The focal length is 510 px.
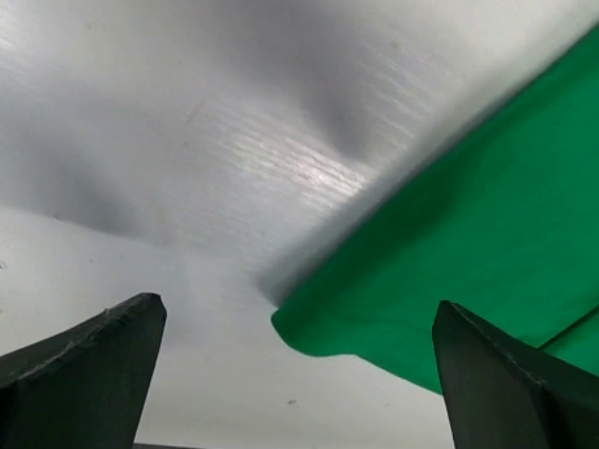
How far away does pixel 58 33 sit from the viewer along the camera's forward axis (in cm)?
12.1

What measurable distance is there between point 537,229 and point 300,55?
0.116 m

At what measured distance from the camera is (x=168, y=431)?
0.754ft

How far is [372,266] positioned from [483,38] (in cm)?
8.3

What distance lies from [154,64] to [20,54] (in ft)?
0.098

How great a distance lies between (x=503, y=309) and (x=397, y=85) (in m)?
0.123

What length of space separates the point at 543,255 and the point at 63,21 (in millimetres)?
184

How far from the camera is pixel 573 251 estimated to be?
0.679ft

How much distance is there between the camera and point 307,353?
21.3 centimetres

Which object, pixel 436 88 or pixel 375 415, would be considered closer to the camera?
pixel 436 88

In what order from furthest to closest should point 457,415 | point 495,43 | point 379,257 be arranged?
point 379,257 → point 495,43 → point 457,415

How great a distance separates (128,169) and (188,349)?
83 millimetres

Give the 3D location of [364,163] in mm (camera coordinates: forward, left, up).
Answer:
(162, -21, 19)

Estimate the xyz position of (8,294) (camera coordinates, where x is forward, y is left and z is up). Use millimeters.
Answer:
(163, 92, -22)

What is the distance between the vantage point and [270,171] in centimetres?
15.6

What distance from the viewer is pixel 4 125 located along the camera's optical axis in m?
0.131

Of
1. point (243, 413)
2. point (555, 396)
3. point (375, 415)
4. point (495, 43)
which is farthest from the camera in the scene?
point (375, 415)

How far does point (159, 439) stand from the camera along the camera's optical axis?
0.232 meters

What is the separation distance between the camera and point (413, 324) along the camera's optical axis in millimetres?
215

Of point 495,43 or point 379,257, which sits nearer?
point 495,43

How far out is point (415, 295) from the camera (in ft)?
0.660

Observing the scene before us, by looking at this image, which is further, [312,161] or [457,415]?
[312,161]

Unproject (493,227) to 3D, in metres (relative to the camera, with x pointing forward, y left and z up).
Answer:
(0.187, -0.072, -0.001)
